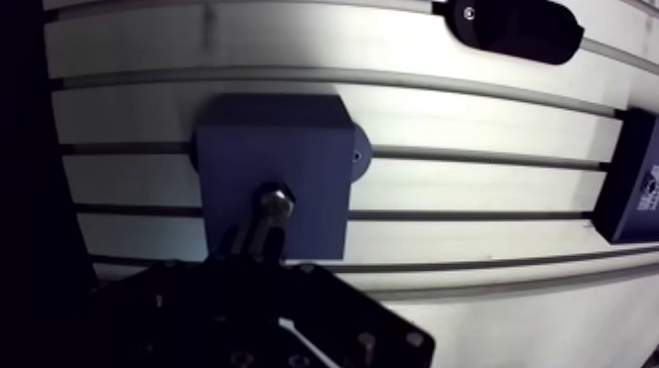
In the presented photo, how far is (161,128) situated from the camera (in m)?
0.235

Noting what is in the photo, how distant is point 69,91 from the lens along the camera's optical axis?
8.47 inches

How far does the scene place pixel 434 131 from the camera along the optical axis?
25.2 cm

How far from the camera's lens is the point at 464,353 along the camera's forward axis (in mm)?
349

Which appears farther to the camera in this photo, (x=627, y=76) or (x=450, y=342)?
(x=450, y=342)

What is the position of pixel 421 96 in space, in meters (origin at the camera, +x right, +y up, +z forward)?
(0.060, 0.057, 0.240)

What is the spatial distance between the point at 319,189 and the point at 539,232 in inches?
8.95

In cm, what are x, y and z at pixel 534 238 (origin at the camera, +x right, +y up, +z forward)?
(18.4, -4.8, 30.3)

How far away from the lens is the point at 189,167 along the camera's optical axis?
250mm

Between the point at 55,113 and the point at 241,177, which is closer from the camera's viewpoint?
the point at 241,177

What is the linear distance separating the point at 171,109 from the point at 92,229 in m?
0.128

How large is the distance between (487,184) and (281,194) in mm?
172

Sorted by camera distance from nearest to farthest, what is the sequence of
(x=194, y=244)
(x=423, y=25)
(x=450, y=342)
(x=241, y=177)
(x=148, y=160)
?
(x=241, y=177) < (x=423, y=25) < (x=148, y=160) < (x=194, y=244) < (x=450, y=342)

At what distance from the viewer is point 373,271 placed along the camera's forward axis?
305mm

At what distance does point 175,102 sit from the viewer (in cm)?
22.9

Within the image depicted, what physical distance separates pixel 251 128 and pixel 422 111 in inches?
4.91

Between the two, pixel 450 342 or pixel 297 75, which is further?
pixel 450 342

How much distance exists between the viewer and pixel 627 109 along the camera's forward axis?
0.252 metres

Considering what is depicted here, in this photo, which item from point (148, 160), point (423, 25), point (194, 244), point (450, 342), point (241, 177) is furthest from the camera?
point (450, 342)

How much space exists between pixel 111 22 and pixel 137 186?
0.119m

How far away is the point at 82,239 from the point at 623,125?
477 mm

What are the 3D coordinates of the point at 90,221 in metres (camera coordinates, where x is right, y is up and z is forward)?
(-0.192, -0.029, 0.262)

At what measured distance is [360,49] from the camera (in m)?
0.224
